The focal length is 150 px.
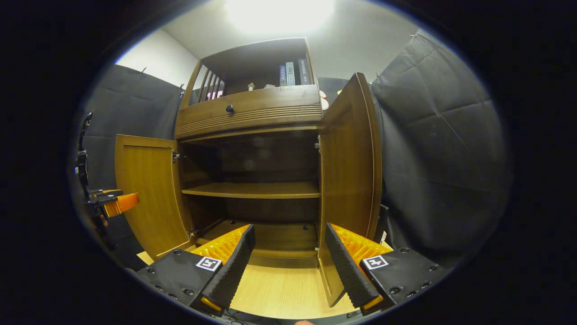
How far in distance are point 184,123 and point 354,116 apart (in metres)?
0.611

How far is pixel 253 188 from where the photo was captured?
0.556 metres

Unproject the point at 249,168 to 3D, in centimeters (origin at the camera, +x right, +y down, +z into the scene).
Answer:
(-23.9, 1.4, 84.9)

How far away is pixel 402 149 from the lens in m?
0.737

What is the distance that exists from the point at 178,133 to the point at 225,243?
589mm

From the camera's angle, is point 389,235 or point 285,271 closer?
point 285,271

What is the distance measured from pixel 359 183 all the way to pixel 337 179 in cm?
9.8

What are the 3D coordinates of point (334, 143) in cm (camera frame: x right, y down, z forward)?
(8.2, -4.6, 25.3)

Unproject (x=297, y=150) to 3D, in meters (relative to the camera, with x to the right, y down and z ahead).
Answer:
(0.044, -0.097, 0.815)

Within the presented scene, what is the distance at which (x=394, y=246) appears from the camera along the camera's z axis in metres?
0.658

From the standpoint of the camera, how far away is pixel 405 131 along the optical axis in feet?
2.265

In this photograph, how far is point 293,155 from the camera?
32.24 inches

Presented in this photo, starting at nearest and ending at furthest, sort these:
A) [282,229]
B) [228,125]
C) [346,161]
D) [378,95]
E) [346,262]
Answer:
1. [346,262]
2. [346,161]
3. [228,125]
4. [282,229]
5. [378,95]

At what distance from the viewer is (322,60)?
3.447 ft

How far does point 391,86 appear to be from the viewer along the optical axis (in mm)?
711

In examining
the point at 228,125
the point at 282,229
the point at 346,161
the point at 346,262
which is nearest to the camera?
the point at 346,262

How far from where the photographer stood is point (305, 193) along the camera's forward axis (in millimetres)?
427

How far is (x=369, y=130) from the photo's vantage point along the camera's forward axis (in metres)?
0.115

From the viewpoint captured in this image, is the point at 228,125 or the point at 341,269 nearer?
the point at 341,269

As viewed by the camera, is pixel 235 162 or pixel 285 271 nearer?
pixel 285 271

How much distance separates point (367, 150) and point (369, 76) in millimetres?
1525

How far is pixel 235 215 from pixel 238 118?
29.23 inches

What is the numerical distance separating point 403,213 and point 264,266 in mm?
883
